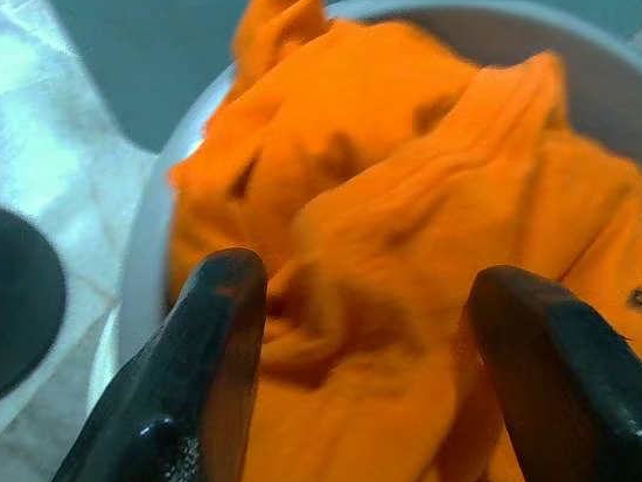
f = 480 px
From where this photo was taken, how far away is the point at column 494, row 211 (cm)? 11.4cm.
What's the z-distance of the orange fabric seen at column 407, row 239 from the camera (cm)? 10.5cm.
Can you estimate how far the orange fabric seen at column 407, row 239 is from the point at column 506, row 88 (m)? 0.088m.
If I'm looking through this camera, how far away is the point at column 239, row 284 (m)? 0.082m.
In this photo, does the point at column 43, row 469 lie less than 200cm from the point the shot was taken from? Yes.
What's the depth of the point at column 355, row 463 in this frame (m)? 0.090m.
